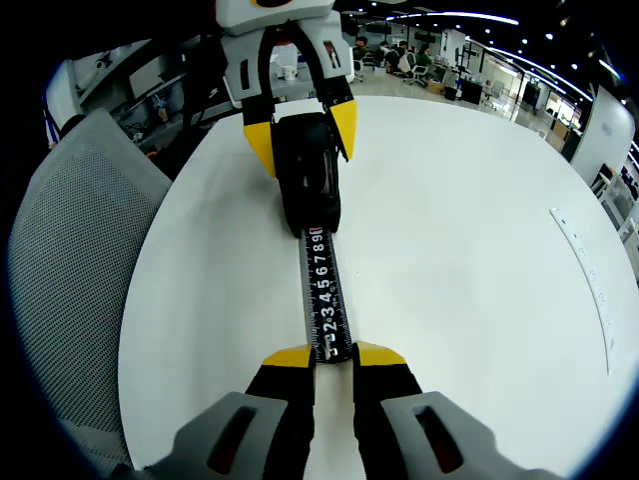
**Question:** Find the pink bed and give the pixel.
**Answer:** Not in frame.

**Question:** Give the pixel coordinates of the tape measure.
**Answer:** (308, 180)

**Question:** What distance is point (287, 276) from the camera at (millimeters)?
**Answer:** 157

